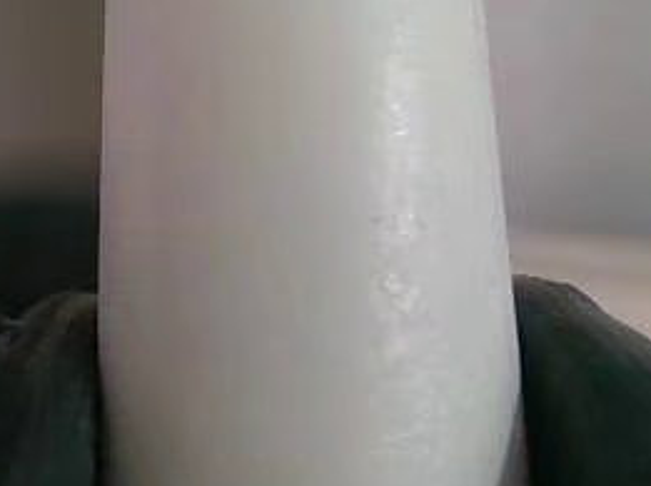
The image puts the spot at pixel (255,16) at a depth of 0.07 m.
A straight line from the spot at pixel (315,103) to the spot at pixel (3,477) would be 0.03 m long.
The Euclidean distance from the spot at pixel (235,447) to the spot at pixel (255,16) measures 0.03 m.
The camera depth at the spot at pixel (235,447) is 0.07 m.
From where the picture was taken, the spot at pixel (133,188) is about 0.08 m away.
